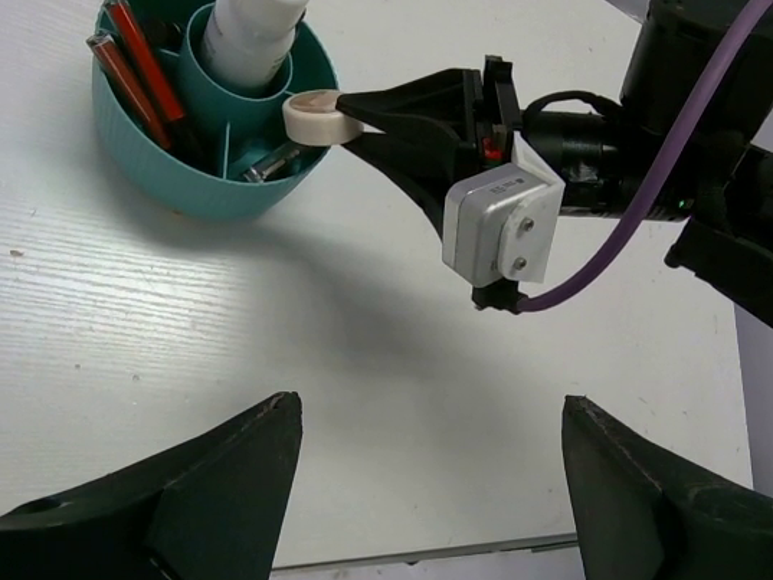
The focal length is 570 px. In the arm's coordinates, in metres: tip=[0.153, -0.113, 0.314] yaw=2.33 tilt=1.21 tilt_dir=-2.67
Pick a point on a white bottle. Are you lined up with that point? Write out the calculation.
White bottle: at (249, 35)
Going straight down, the gripper lands at: (179, 441)
Error right in the picture ≈ -0.018 m, after correcting for the viewing angle (in raw pixels, the point is right of the landing spot)
Error up in the picture ≈ 0.211 m
Picture right, in the arm's axes = (cos(yaw), sin(yaw)) = (cos(2.33), sin(2.33)) = (-0.688, 0.725)
Picture up, in the arm's axes = (-sin(yaw), cos(yaw)) = (-0.725, -0.688)
Move = error right × picture right + error up × picture up = -0.018 × (-0.688, 0.725) + 0.211 × (-0.725, -0.688) = (-0.141, -0.158) m
Goal = tip + move = (0.153, -0.113) + (-0.141, -0.158) = (0.012, -0.271) m
Length of the move = √((-0.141)² + (-0.158)²) = 0.212 m
Lined up (within 0.02 m)? 0.212 ≥ 0.02, so no
